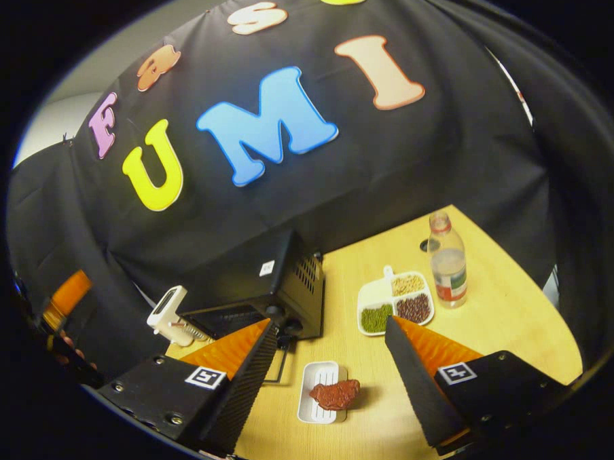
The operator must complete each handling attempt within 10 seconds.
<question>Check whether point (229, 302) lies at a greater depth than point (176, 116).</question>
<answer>no</answer>
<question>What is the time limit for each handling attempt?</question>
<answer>10 seconds</answer>
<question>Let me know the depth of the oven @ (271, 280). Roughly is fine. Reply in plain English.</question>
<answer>The camera is 38 centimetres from the oven @ (271, 280).</answer>
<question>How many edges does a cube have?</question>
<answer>Twelve edges</answer>
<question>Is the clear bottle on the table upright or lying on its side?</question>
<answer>Upright</answer>
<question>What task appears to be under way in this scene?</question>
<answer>The gripper appears to be approaching a reddish-brown food item on a small white tray, perhaps to pick it up.</answer>
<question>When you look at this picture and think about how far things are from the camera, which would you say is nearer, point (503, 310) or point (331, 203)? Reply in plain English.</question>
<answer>Point (503, 310) is closer to the camera.</answer>
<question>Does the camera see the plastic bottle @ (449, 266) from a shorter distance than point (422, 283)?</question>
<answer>yes</answer>
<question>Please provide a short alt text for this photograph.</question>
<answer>A gripper reaches over a wooden table holding food items and a black appliance, with colourful letters on a dark curtain behind.</answer>
